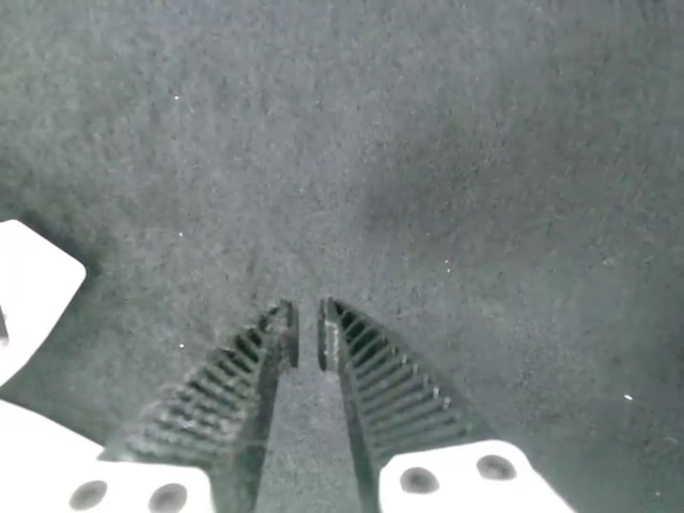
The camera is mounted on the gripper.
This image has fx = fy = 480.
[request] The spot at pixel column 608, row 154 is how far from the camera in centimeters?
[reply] 15 centimeters
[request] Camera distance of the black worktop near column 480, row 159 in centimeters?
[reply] 15 centimeters
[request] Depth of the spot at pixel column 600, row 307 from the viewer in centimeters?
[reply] 16 centimeters
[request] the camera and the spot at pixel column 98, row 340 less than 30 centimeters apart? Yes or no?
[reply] yes
